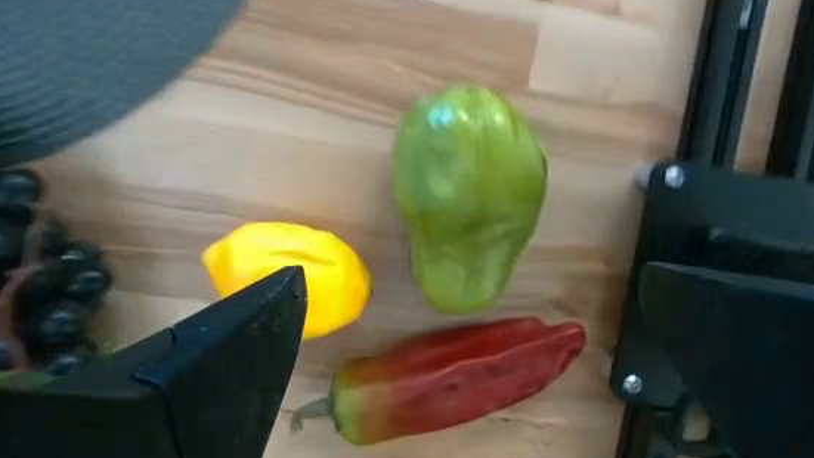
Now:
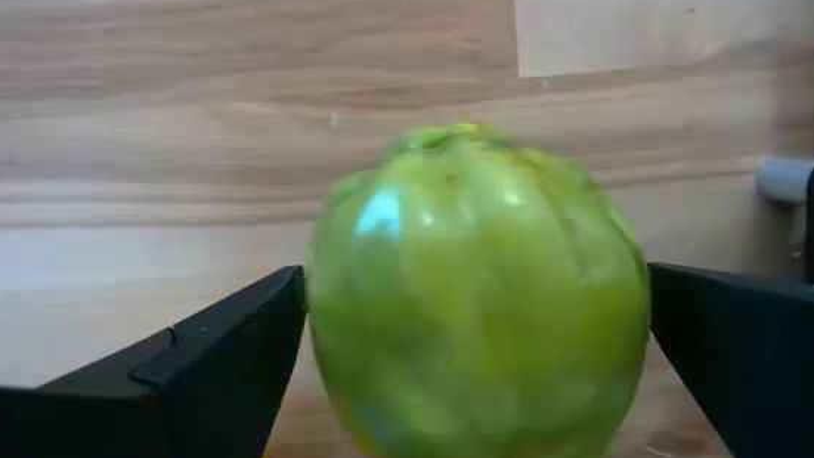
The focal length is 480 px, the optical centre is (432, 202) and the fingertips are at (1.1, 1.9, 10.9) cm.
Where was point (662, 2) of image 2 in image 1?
[604, 71]
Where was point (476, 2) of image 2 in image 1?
[517, 47]
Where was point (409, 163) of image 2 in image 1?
[459, 93]
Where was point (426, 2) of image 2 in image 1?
[492, 39]
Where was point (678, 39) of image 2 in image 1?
[608, 91]
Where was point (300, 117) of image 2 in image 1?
[415, 77]
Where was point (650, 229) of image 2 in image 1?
[574, 184]
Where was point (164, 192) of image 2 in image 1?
[336, 96]
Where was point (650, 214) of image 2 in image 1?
[575, 177]
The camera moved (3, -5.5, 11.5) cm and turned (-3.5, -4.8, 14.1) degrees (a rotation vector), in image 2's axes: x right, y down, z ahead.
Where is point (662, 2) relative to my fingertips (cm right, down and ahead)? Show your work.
In image 1: (604, 71)
Lens distortion: small
Corrected for the turn = (604, 71) rotated by (3.5, 4.8, -14.1) degrees = (611, -11)
Parallax in x = 611 - 662 = -51 px
Pixels from centre = 611 - 432 = 179 px
Depth = (focal length · move right - pixels from centre · move ahead) / parallax = (480 · 3 - 179 · 11.5) / (-51) = (1440 - 2058.5) / (-51) = -618.5 / (-51) = 12.1 cm
Right of the camera = (x - centre x) · depth / focal length = (662 - 432) · 12.1 / 480 = 5.8 cm
Down from the camera = (y - centre y) · depth / focal length = (2 - 202) · 12.1 / 480 = -5.0 cm
From the fingertips = (right, down, depth) - fingertips = (5.8, -5.0, 12.1) - (1.1, 1.9, 10.9) = (4.7, -6.9, 1.2) cm
Between the fingers? no
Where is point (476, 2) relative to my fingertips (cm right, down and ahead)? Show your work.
In image 1: (517, 47)
Lens distortion: small
Corrected for the turn = (517, 47) rotated by (3.5, 4.8, -14.1) degrees = (515, -10)
Parallax in x = 515 - 476 = 39 px
Pixels from centre = 515 - 432 = 83 px
Depth = (focal length · move right - pixels from centre · move ahead) / parallax = (480 · 3 - 83 · 11.5) / 39 = (1440 - 954.5) / 39 = 485.5 / 39 = 12.4 cm
Right of the camera = (x - centre x) · depth / focal length = (476 - 432) · 12.4 / 480 = 1.1 cm
Down from the camera = (y - centre y) · depth / focal length = (2 - 202) · 12.4 / 480 = -5.2 cm
From the fingertips = (right, down, depth) - fingertips = (1.1, -5.2, 12.4) - (1.1, 1.9, 10.9) = (0.0, -7.1, 1.5) cm
Between the fingers? no
